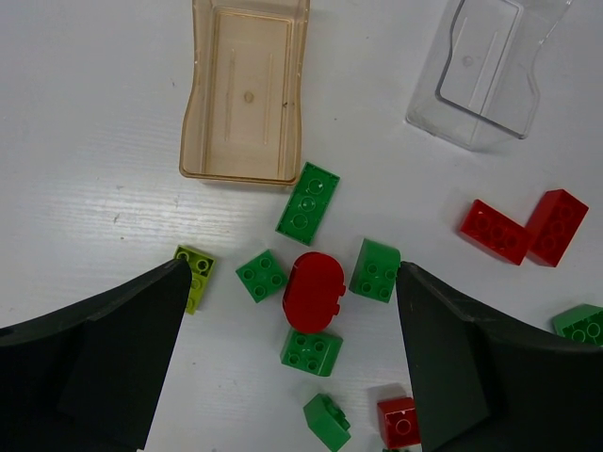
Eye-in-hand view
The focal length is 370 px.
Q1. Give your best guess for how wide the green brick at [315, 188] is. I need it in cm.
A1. 3.1 cm or so.

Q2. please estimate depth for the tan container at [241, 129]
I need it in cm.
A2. The camera is 31.2 cm from the tan container at [241, 129].

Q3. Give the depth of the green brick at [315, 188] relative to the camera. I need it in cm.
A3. The green brick at [315, 188] sits about 31.1 cm away.

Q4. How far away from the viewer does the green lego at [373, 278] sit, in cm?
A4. Depth: 30.7 cm.

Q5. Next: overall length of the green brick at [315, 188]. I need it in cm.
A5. It measures roughly 6.3 cm.

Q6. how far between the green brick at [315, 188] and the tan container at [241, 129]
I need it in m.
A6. My estimate is 0.080 m.

